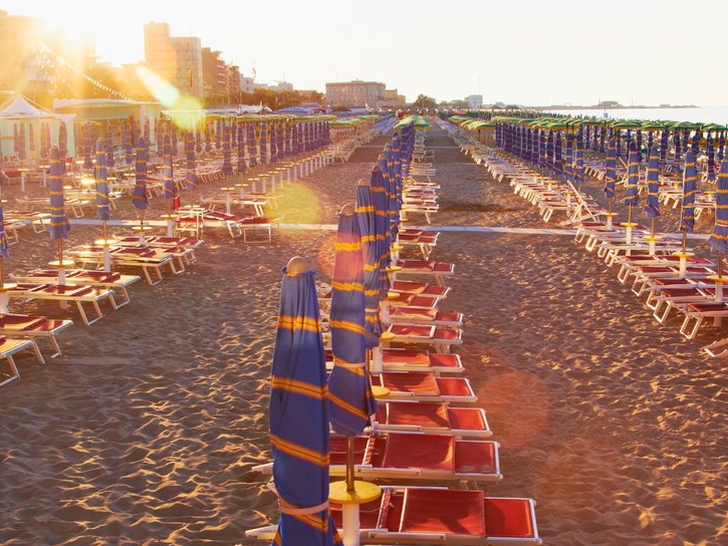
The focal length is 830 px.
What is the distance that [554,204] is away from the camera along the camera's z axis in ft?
72.8

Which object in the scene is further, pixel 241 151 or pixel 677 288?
pixel 241 151

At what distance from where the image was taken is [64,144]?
35055 mm

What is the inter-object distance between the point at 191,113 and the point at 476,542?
5902cm

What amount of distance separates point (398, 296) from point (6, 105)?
3293 cm

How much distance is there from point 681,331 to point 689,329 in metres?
0.29

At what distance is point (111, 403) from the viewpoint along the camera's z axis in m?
8.63

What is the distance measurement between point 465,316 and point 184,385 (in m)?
4.56

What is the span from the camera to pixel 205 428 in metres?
8.00

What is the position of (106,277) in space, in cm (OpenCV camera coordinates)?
(-389, 7, 1287)

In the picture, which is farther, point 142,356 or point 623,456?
point 142,356

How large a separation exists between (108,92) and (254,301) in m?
56.5

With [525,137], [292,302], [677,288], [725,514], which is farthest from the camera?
[525,137]

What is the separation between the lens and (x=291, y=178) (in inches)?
1301

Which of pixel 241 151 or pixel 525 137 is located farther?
pixel 525 137

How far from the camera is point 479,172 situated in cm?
3753

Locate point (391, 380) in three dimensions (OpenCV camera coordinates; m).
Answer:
(0.26, 1.05, 8.08)

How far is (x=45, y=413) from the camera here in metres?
8.38

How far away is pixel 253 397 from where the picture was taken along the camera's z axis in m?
8.77

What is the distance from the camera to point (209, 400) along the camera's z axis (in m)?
8.69

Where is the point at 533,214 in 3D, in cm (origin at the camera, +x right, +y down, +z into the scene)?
(477, -165, 2325)

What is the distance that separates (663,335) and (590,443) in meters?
4.00

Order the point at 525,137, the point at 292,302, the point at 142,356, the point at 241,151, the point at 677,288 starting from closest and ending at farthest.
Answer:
1. the point at 292,302
2. the point at 142,356
3. the point at 677,288
4. the point at 241,151
5. the point at 525,137
